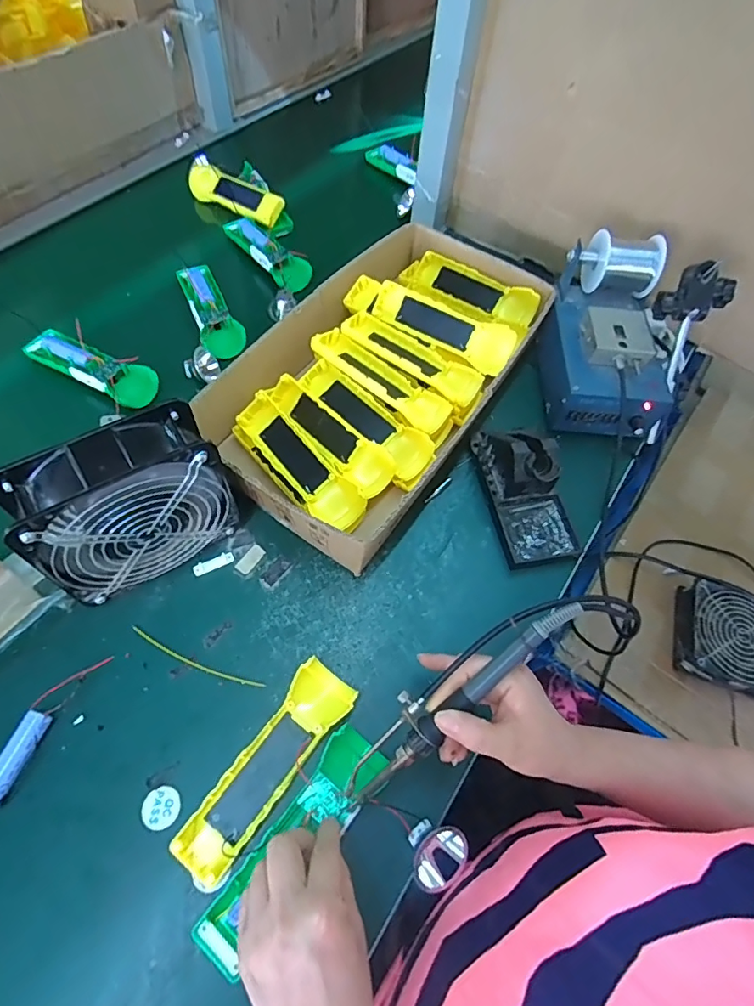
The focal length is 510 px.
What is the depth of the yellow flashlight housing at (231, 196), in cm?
74.9
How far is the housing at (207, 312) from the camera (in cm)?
63.3
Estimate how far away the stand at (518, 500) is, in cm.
51.2
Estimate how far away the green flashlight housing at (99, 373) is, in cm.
57.3
